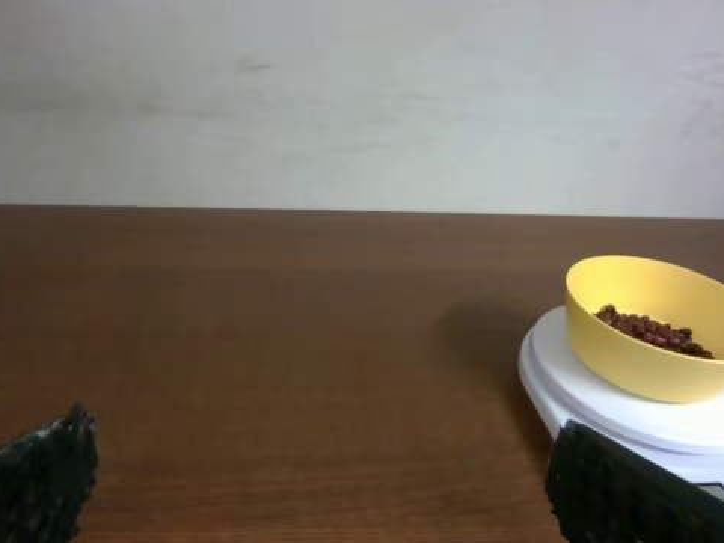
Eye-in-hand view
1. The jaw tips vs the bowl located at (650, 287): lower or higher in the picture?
lower
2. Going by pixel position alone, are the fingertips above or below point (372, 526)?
above
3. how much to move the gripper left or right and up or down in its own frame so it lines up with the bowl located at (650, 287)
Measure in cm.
right: 23.9, down: 9.7
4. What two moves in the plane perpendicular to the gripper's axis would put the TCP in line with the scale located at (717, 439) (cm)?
right: 22.8, down: 14.1
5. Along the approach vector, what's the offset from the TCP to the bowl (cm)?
25.1
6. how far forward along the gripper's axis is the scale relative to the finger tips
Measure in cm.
14.3
